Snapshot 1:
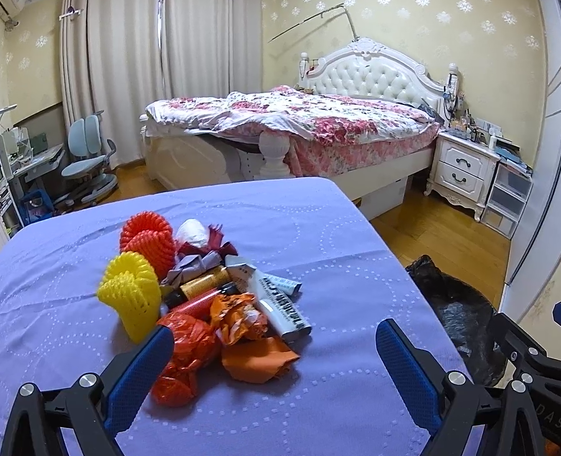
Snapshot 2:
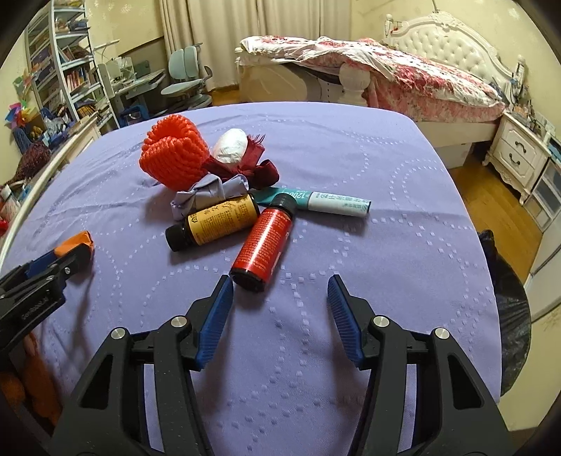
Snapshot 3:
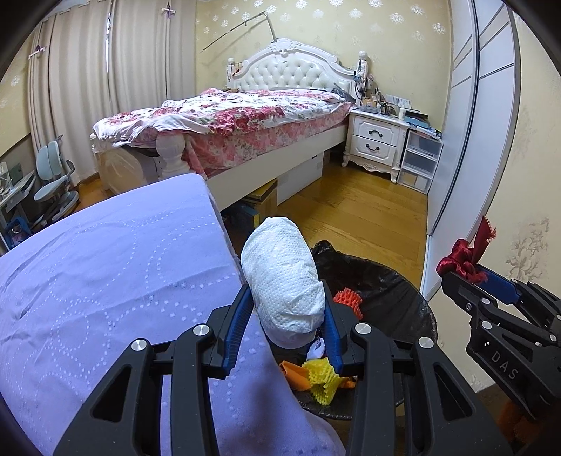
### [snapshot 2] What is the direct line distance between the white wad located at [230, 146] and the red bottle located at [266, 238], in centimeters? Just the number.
10.1

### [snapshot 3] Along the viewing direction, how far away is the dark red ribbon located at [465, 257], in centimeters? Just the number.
12.7

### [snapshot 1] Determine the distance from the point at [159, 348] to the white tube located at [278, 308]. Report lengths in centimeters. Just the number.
12.2

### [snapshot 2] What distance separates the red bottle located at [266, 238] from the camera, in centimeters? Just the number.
13.3

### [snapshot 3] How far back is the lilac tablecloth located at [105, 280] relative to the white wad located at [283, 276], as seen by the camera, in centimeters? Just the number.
7.1

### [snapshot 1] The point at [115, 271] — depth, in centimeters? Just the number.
18.8

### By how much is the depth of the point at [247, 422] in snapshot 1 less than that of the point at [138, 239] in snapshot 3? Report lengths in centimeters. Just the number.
7.7

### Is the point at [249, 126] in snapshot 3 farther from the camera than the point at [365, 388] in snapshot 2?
Yes

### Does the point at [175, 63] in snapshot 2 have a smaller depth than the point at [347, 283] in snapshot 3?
No

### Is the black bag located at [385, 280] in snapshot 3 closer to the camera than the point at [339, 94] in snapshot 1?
Yes

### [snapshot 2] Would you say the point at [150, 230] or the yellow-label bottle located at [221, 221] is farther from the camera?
point at [150, 230]

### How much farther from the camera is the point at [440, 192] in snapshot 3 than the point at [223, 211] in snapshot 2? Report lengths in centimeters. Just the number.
99.6

